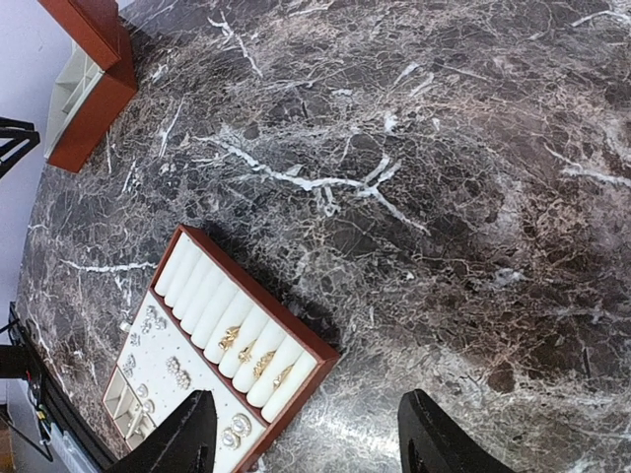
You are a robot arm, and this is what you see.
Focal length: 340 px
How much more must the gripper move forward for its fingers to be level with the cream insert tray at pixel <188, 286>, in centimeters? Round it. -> 14
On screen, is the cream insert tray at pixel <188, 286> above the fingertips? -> yes
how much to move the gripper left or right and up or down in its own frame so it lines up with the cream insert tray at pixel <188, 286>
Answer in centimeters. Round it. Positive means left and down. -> (+9, +5)
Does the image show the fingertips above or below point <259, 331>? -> below
